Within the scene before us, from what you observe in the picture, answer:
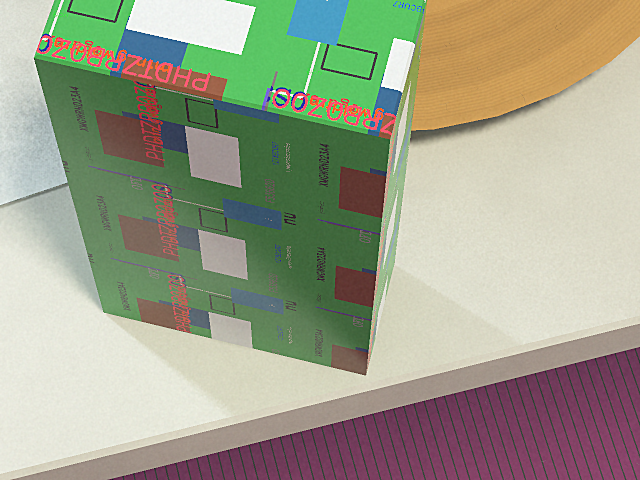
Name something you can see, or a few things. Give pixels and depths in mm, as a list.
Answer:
- box (239, 162): 453 mm

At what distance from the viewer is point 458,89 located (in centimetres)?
59.5

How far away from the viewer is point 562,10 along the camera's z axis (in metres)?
0.613

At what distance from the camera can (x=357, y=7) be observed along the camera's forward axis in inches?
17.09

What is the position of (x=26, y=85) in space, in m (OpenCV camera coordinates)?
(-0.100, -0.053, 0.614)

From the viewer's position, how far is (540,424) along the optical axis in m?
1.428

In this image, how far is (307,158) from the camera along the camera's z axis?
441 millimetres

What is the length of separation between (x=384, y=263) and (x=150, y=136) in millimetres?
101

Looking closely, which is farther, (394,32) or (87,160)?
(87,160)

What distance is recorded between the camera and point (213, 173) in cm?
46.3

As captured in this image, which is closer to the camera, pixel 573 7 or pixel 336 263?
pixel 336 263

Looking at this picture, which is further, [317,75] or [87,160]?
[87,160]

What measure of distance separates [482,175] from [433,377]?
0.236ft

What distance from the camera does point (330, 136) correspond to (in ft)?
1.402

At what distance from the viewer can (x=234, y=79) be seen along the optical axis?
1.398 ft

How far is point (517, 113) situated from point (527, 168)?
0.068 ft

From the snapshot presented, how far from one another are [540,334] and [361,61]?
180 mm

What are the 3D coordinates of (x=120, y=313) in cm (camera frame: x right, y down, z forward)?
(-6.4, 2.4, 57.8)
